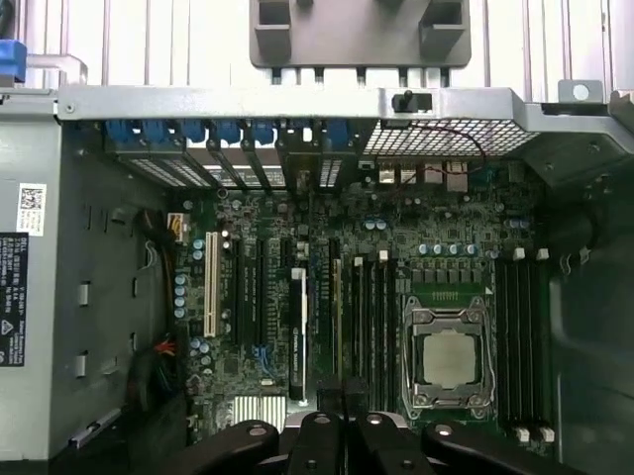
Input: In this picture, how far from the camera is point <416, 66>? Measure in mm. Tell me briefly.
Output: Point <416, 66> lies at roughly 367 mm from the camera.
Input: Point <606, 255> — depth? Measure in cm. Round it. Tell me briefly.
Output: Point <606, 255> appears at a camera distance of 27 cm.
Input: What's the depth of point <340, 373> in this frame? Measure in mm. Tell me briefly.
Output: In this image, the depth of point <340, 373> is roughly 328 mm.
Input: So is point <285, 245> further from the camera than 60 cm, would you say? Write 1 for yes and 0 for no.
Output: 0
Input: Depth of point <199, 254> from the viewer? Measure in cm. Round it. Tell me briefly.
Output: The distance between the lens and point <199, 254> is 33 cm.
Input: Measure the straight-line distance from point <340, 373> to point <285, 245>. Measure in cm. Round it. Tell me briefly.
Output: The Euclidean distance from point <340, 373> to point <285, 245> measures 12 cm.
